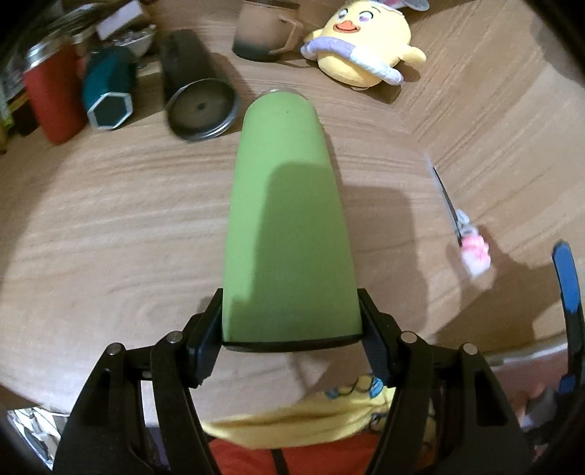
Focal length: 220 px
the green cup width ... 5 cm
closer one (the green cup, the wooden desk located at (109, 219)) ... The green cup
